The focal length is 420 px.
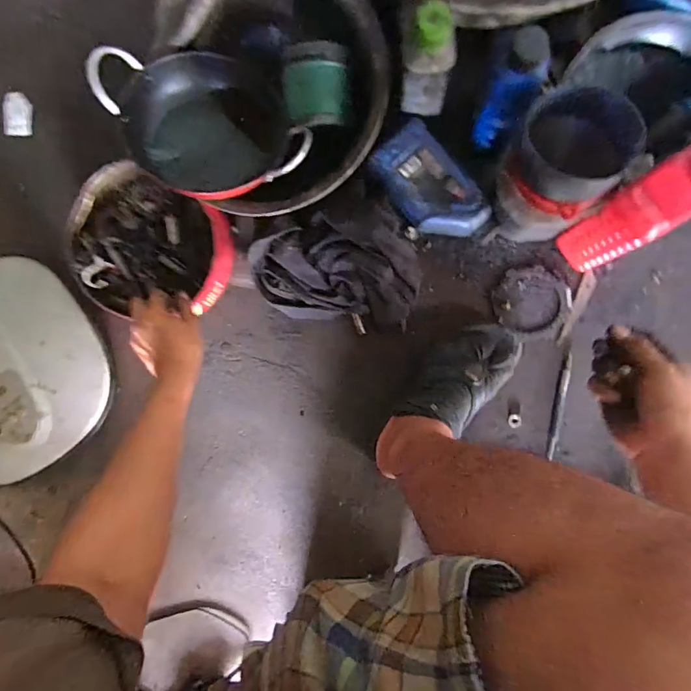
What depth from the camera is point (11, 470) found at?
26.40 inches

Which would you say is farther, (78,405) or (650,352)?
(78,405)

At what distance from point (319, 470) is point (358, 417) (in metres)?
0.108

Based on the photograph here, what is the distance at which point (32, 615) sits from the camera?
23.3 centimetres

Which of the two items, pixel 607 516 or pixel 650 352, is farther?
pixel 650 352

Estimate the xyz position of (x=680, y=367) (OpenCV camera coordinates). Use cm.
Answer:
(32.6, 2.2, 41.2)

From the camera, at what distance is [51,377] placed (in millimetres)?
643

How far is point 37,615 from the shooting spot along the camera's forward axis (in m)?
0.234

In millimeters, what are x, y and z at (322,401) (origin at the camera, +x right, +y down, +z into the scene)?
(-38, 91, 692)

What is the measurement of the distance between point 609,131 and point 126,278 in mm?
680

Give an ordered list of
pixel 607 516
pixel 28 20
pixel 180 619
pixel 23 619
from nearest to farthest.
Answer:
pixel 607 516
pixel 23 619
pixel 180 619
pixel 28 20

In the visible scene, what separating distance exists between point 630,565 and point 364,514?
540mm

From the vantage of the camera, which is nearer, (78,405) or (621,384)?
(621,384)

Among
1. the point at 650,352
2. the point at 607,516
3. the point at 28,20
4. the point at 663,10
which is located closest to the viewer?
the point at 607,516

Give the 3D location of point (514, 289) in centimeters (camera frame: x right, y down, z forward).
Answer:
(26.3, -8.6, 65.7)

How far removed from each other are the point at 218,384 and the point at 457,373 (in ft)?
1.251

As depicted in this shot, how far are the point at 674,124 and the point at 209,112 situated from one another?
2.242 feet

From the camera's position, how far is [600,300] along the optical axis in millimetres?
643

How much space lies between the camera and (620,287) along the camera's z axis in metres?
0.638

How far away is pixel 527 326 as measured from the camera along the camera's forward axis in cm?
64.6

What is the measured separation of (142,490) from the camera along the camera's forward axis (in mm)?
419

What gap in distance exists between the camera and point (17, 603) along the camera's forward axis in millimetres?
232

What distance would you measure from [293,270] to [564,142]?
385 millimetres
